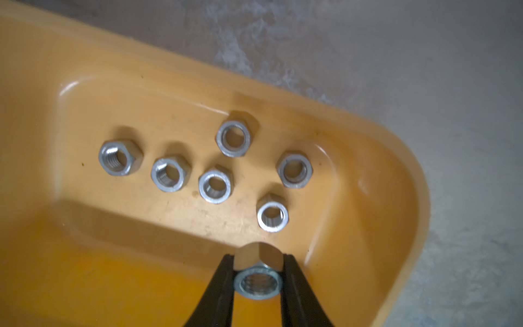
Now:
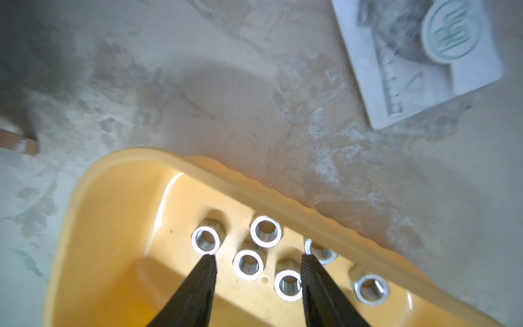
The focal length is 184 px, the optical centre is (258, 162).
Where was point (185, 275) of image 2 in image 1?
[114, 211]
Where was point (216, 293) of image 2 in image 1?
[151, 221]
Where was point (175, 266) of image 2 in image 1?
[99, 204]
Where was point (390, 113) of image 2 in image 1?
out of view
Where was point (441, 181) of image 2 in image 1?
[349, 48]
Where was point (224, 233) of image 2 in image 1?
[140, 152]
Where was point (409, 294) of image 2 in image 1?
[334, 174]
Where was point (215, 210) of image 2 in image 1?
[125, 128]
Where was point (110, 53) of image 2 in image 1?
out of view
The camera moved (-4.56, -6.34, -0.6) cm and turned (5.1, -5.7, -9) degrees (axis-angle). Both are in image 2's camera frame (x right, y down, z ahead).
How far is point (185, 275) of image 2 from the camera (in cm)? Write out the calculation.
In image 1: (114, 211)
Lens distortion: small, but non-square pixels can throw off triangulation
Depth ≈ 17.0 cm
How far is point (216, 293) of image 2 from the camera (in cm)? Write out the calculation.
In image 1: (151, 221)
Lens distortion: small, but non-square pixels can throw off triangulation
Depth ≈ 16.8 cm
